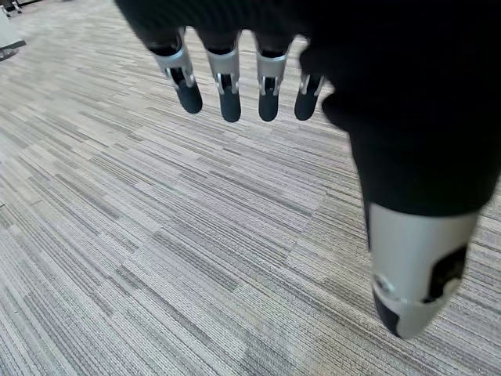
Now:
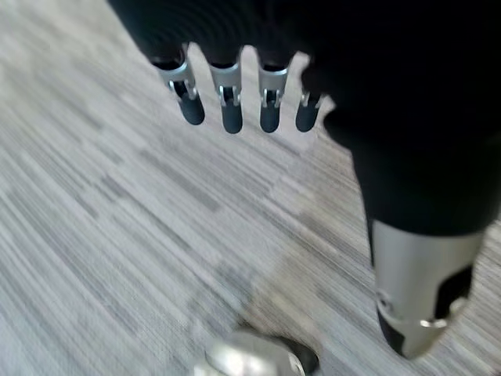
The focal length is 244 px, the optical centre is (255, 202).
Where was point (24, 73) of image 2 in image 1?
[48, 179]
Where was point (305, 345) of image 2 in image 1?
out of view
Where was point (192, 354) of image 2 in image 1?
out of view
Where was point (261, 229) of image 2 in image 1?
[285, 304]
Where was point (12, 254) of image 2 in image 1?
[25, 365]
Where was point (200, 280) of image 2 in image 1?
out of view
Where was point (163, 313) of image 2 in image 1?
out of view
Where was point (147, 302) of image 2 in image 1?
out of view
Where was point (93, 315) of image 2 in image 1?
out of view
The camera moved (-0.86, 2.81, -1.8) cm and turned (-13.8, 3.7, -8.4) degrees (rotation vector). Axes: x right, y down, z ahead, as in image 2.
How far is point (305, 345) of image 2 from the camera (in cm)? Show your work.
Same point in image 1: out of view, so can't triangulate
Estimated depth ≈ 51.5 cm
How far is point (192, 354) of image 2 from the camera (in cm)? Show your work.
Same point in image 1: out of view, so can't triangulate
Estimated depth ≈ 52.7 cm
